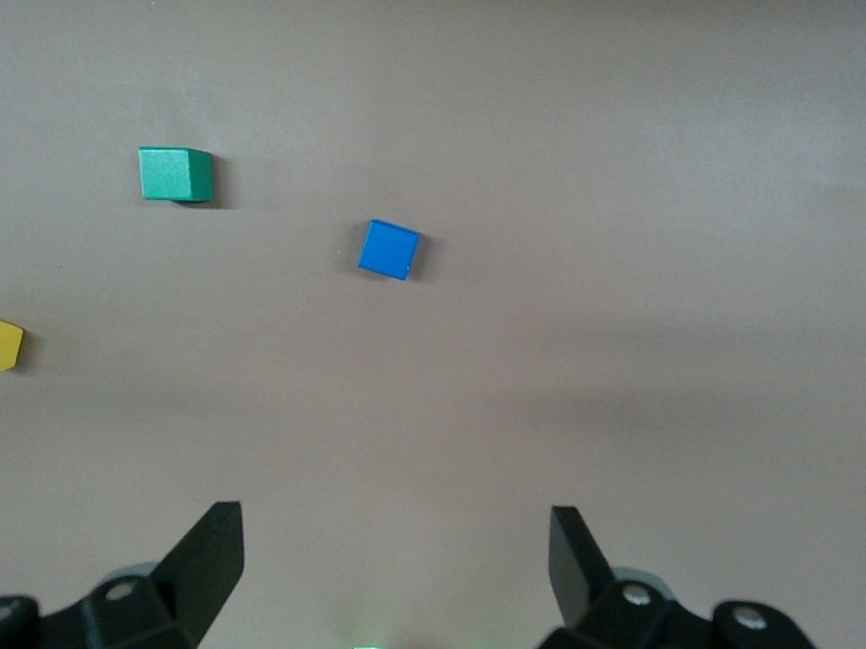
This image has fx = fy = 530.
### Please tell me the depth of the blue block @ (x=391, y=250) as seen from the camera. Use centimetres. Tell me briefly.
Looks like 52.6 centimeters.

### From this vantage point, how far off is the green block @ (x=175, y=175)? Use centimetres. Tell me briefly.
Around 50.0 centimeters.

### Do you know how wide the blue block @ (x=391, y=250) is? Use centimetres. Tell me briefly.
About 5.3 centimeters, judging by the image.

